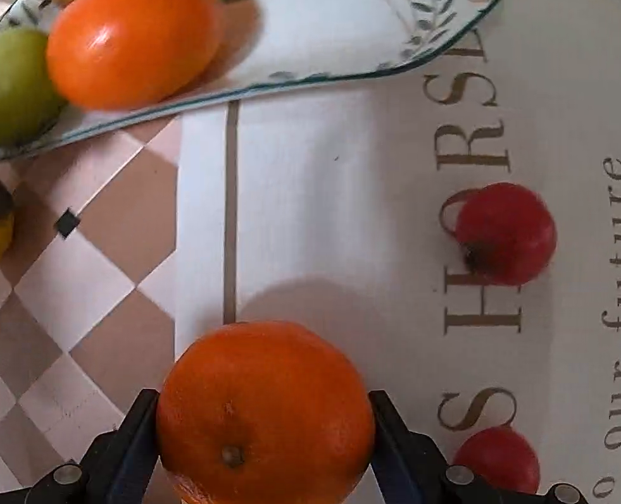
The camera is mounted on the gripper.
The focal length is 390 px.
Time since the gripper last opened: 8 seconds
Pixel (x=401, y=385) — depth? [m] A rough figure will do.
0.12
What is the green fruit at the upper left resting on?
A white plate with a green rim
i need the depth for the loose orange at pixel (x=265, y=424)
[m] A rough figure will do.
0.08
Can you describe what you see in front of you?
An orange citrus fruit sits between the dark jaws of my gripper, with two small round red items to its right. At the top left, a white plate with a green rim and leaf pattern holds another orange fruit and a green one. The surface below has a brown and pale diamond pattern beside a white area printed with large brown letters.
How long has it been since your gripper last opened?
It has been 8 seconds since my gripper last opened.
